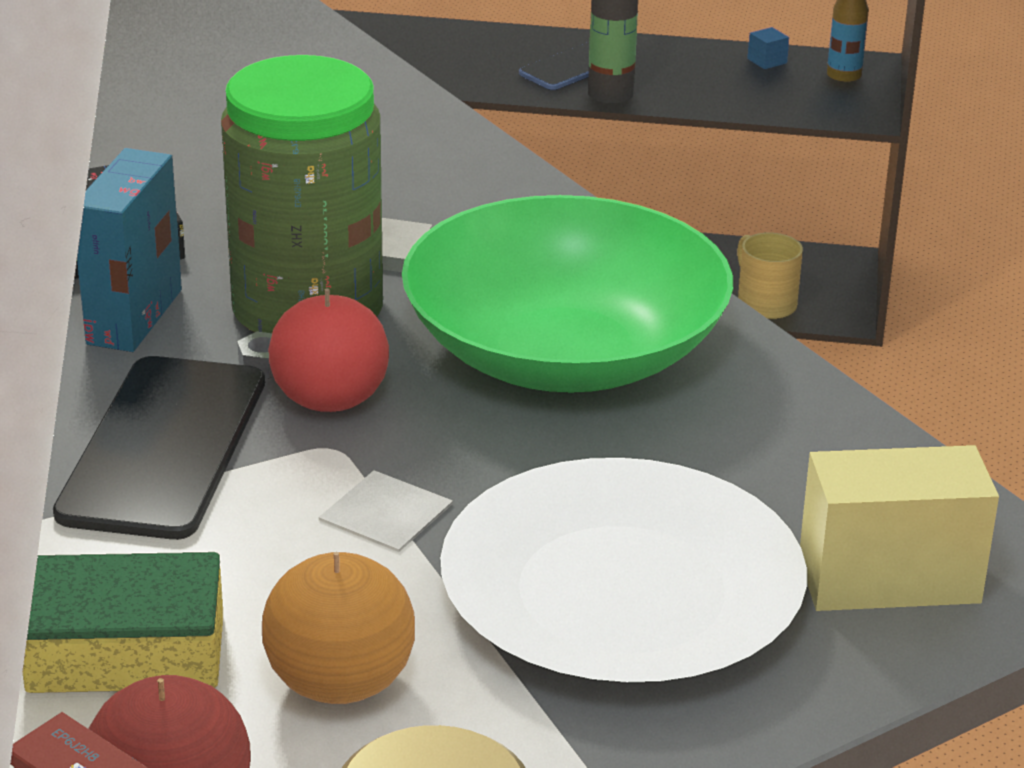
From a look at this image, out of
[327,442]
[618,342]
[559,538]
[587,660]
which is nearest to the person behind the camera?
[587,660]

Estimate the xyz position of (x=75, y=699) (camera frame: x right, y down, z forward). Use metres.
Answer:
(-0.202, 0.146, 1.064)

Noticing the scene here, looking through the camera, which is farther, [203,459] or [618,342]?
[618,342]

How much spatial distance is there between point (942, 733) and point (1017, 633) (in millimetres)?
68

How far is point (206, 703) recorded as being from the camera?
97.0 centimetres

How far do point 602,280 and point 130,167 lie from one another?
0.284m

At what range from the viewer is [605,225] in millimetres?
1377

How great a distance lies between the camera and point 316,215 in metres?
1.274

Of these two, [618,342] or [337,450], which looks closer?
[337,450]

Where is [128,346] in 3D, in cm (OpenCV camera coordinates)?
(-21.9, -2.1, 131.4)

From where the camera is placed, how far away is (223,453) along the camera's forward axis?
47.96 inches

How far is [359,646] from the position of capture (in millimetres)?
1027

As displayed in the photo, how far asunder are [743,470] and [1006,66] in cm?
275.0

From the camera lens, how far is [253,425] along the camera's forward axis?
1256 millimetres

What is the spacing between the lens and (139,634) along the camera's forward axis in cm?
105.0

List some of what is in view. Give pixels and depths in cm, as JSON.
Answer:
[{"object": "plate", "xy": [623, 569], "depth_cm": 114.7}, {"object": "tile", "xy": [385, 511], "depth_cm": 118.8}]

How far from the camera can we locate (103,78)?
1.616 meters

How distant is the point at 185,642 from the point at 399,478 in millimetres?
199
